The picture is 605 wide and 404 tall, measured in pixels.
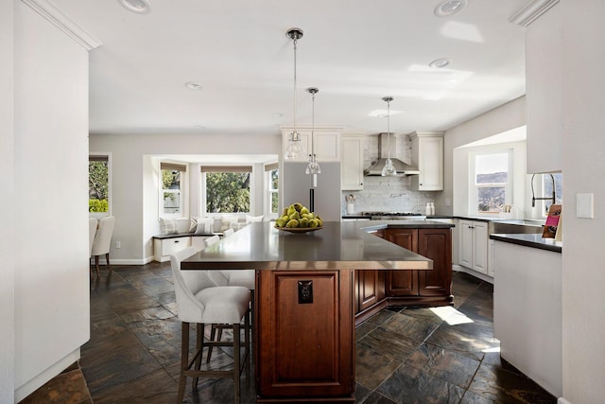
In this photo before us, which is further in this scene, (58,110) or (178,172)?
(178,172)

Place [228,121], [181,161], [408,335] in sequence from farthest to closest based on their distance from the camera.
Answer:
[181,161] → [228,121] → [408,335]

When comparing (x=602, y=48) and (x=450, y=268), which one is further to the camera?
(x=450, y=268)

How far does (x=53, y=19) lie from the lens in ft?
6.23

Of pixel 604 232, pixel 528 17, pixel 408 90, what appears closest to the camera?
pixel 604 232

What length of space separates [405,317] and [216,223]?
4.67 m

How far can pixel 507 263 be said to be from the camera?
2.09 metres

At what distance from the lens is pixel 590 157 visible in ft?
4.60

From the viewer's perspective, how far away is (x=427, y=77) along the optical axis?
295 cm

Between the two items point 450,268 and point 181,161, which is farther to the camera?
point 181,161

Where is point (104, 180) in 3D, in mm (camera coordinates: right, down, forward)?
(-3786, -416, 5465)

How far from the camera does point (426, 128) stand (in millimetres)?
5090

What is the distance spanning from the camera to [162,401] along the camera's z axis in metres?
1.69

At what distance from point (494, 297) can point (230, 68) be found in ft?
9.94

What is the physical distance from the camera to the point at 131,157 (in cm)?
542

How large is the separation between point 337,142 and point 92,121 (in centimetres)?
396

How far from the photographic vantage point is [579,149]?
145cm

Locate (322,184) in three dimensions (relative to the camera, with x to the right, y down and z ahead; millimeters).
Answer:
(345, -289, 4855)

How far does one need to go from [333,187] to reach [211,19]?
129 inches

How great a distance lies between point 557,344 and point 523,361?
36 centimetres

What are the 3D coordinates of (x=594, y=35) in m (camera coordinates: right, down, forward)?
(1.40, -0.80, 1.38)

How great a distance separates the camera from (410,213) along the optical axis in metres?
5.29

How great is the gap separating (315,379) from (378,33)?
93.7 inches
